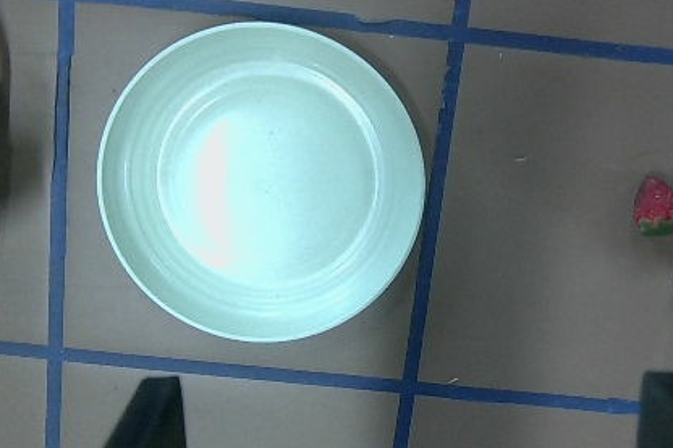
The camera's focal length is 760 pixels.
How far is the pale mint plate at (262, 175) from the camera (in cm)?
45.6
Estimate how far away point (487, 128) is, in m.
0.473
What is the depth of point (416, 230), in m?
0.461
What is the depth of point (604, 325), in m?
0.505
